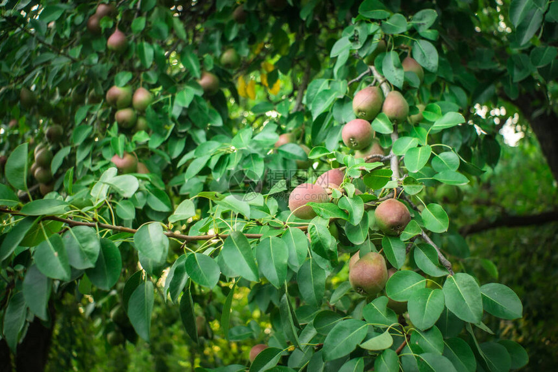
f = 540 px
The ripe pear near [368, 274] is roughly 5.3 centimetres across.
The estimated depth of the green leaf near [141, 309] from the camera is 68.2 centimetres.
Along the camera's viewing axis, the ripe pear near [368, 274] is 74.6 centimetres out.
